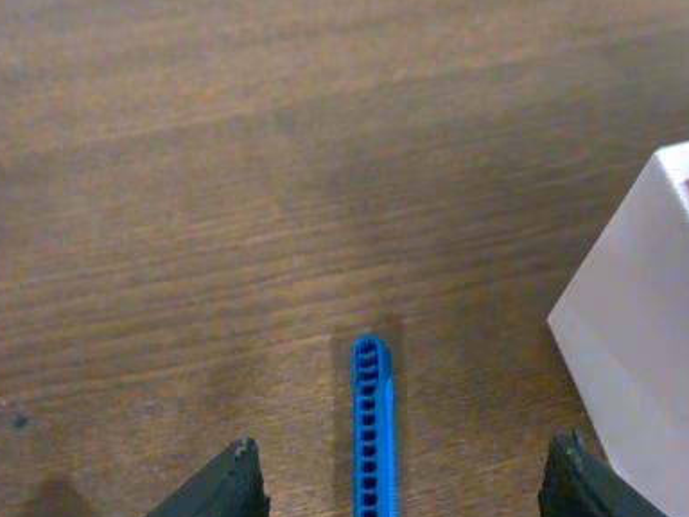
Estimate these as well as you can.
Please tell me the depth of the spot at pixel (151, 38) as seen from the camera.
27.4 cm, roughly.
